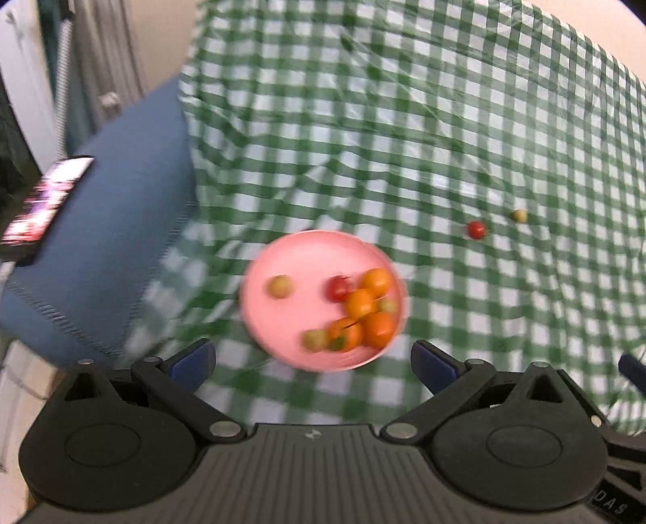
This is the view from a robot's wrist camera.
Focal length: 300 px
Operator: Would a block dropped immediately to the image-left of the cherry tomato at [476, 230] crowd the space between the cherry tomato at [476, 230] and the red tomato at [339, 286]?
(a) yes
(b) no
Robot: a
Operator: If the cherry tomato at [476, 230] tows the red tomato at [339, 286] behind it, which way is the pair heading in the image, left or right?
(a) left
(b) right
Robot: b
